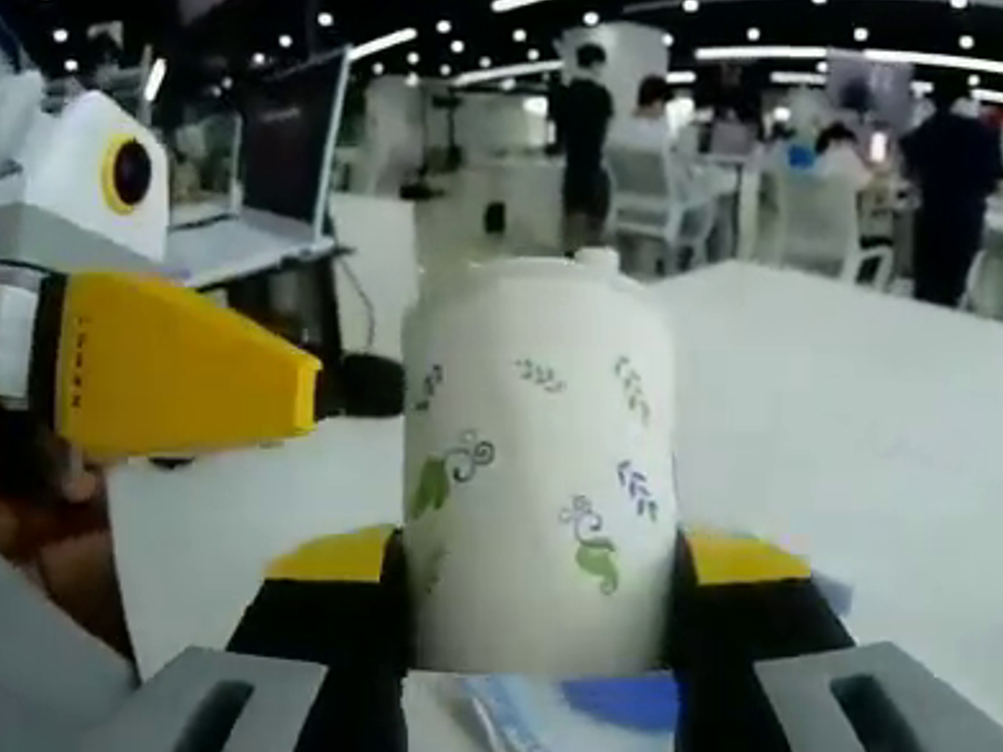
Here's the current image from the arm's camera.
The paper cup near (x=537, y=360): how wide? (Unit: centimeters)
5.1
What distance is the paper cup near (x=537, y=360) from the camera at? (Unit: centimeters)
10.1
